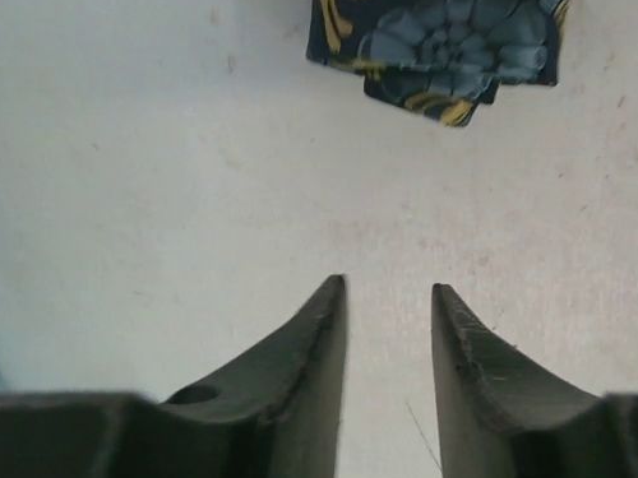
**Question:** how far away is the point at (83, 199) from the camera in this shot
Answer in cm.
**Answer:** The point at (83, 199) sits about 27.2 cm away.

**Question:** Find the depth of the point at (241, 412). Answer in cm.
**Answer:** Looks like 6.5 cm.

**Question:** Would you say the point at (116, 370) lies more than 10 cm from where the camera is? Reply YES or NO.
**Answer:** YES

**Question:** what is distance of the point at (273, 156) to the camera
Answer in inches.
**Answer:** I'd say 10.1 in.

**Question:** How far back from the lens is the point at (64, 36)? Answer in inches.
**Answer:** 9.9 in, roughly.

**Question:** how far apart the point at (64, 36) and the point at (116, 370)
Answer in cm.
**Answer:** Just about 16.1 cm.

